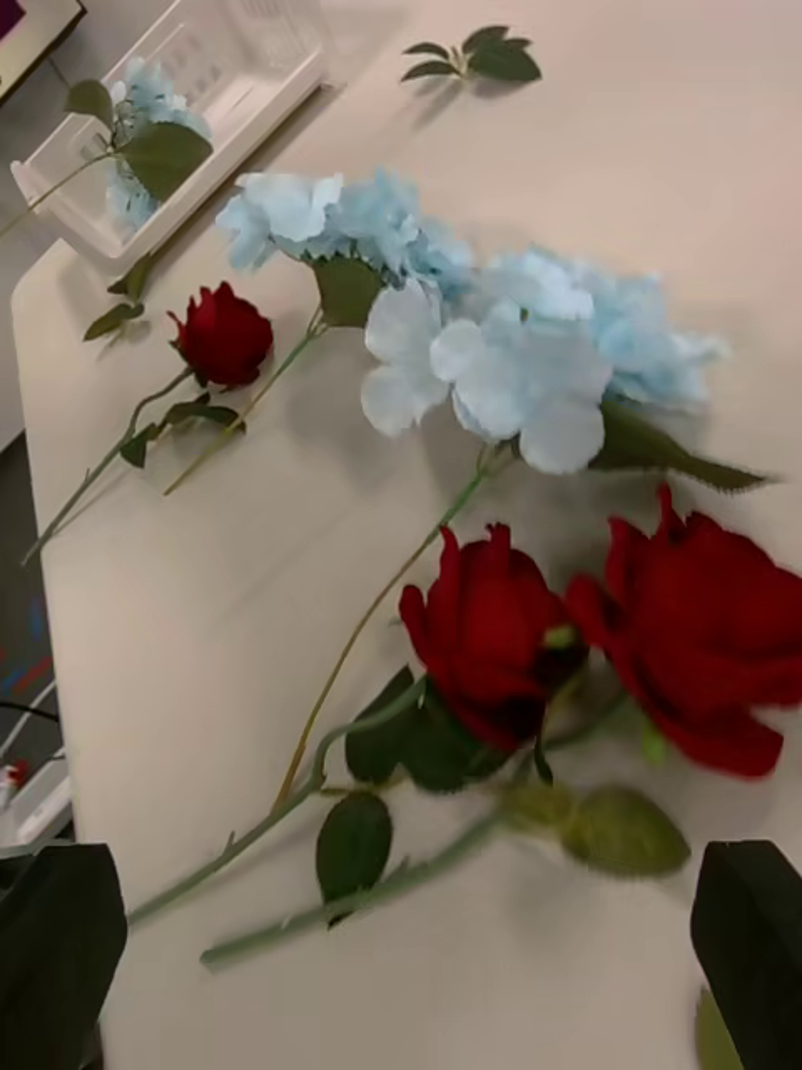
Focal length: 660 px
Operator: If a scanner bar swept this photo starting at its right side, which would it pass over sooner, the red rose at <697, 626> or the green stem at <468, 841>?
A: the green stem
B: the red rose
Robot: B: the red rose
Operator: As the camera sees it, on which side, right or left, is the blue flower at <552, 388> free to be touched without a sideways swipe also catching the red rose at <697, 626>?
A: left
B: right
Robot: A: left
